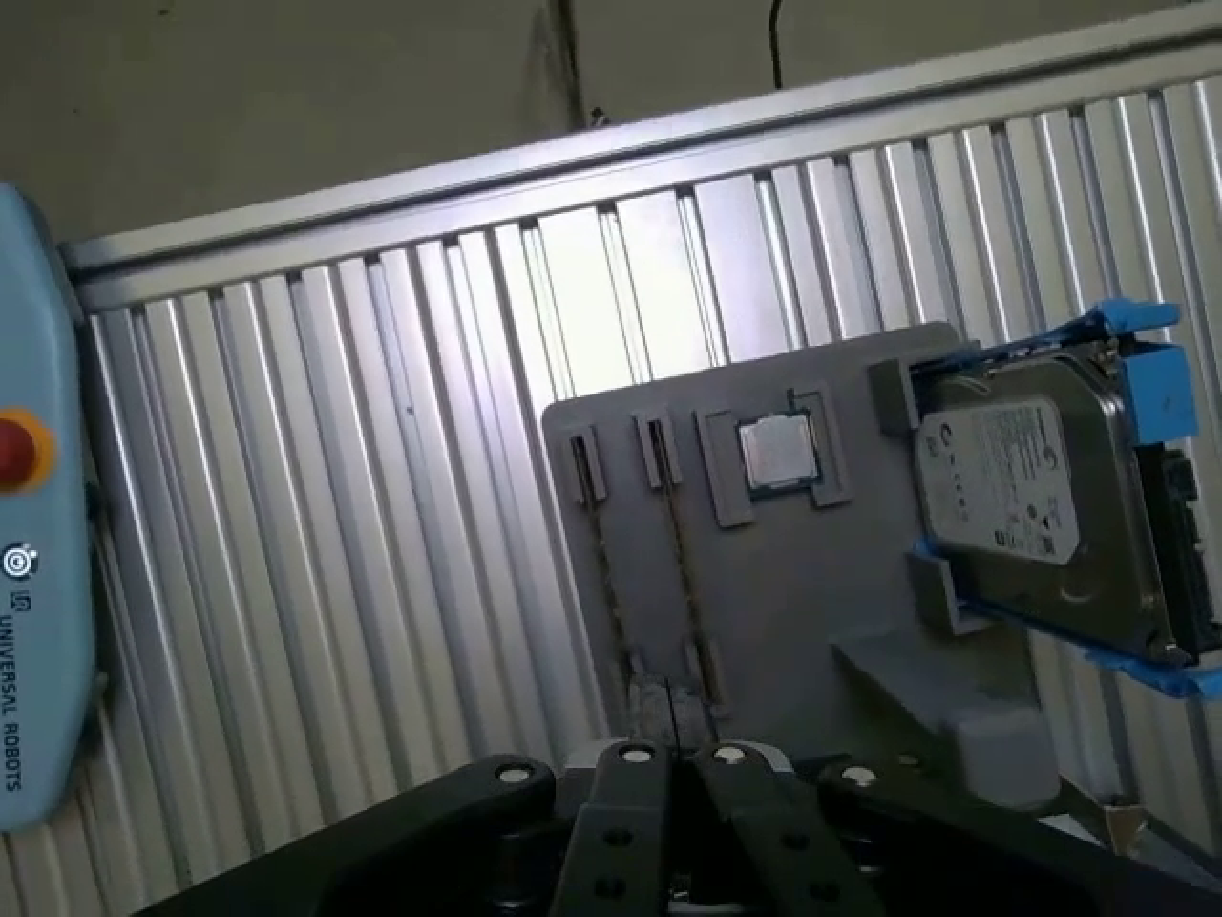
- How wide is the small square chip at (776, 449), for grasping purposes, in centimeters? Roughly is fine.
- ~3 centimeters
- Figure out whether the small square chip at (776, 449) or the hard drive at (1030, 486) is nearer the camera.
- The hard drive
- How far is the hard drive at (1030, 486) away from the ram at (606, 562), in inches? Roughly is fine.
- ~7 inches
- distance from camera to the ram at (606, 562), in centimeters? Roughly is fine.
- ~36 centimeters
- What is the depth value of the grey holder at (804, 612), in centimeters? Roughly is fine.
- ~37 centimeters
